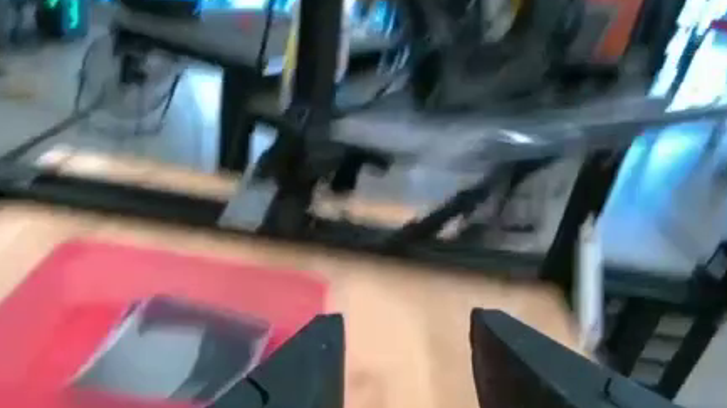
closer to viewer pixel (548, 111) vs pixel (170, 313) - Pixel (548, 111).
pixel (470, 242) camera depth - 0.75 m.
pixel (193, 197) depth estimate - 0.74 m.
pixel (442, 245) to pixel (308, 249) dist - 0.18 m.
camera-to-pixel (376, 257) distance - 0.70 m.
